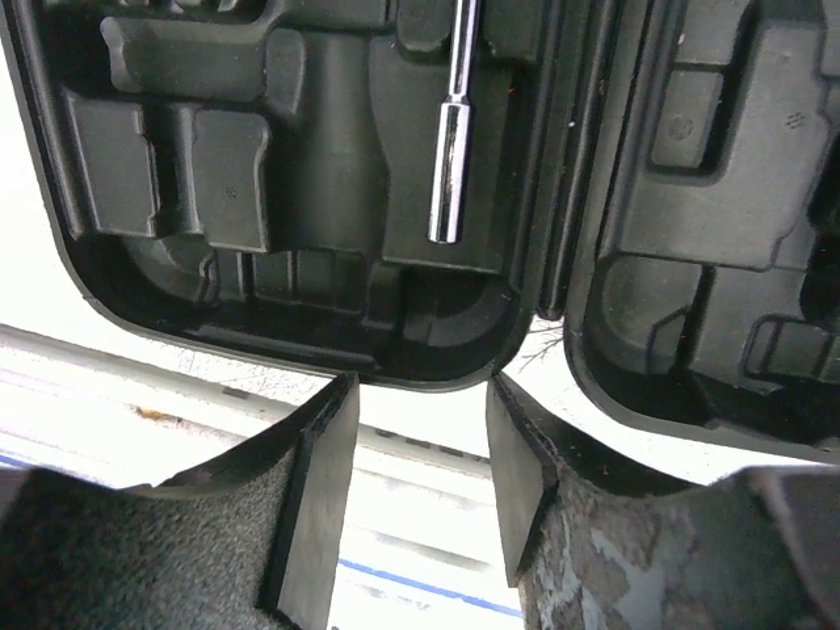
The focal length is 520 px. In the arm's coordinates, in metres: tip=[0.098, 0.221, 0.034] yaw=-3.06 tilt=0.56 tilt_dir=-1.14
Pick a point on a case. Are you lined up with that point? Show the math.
Case: at (234, 150)
Where the gripper would land: (422, 385)
Offset right in the image ≈ -0.054 m
Offset up in the image ≈ 0.065 m
Image right, in the arm's axes = (cos(yaw), sin(yaw)) = (cos(-3.06), sin(-3.06)) = (-0.997, -0.082)
Image up, in the arm's axes = (-sin(yaw), cos(yaw)) = (0.082, -0.997)
Move = offset right × image right + offset up × image up = -0.054 × (-0.997, -0.082) + 0.065 × (0.082, -0.997) = (0.059, -0.060) m
Target = tip + move = (0.098, 0.221) + (0.059, -0.060) = (0.157, 0.161) m
Distance to move = √(0.059² + (-0.060)²) = 0.084 m
Lined up (within 0.02 m)? 0.084 ≥ 0.02, so no
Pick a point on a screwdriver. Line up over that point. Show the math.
Screwdriver: at (453, 127)
Where the gripper would land: (422, 385)
Offset right in the image ≈ 0.008 m
Offset up in the image ≈ 0.070 m
Image right, in the arm's axes = (cos(yaw), sin(yaw)) = (cos(-3.06), sin(-3.06)) = (-0.997, -0.082)
Image up, in the arm's axes = (-sin(yaw), cos(yaw)) = (0.082, -0.997)
Move = offset right × image right + offset up × image up = 0.008 × (-0.997, -0.082) + 0.070 × (0.082, -0.997) = (-0.002, -0.070) m
Target = tip + move = (0.098, 0.221) + (-0.002, -0.070) = (0.096, 0.151) m
Distance to move = √((-0.002)² + (-0.070)²) = 0.070 m
Lined up before the move (within 0.02 m)? 0.070 ≥ 0.02, so no
